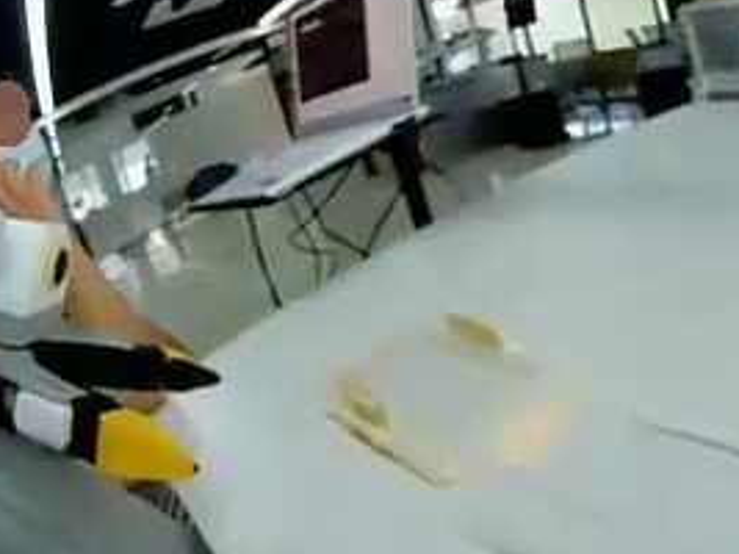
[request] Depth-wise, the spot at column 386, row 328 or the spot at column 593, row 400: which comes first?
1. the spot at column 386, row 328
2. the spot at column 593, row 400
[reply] 2
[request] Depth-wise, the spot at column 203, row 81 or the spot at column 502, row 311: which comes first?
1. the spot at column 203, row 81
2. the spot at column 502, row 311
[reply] 2
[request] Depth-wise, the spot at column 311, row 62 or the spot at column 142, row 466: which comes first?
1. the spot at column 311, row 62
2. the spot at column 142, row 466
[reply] 2
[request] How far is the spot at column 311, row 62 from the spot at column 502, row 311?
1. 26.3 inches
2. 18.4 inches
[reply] 1
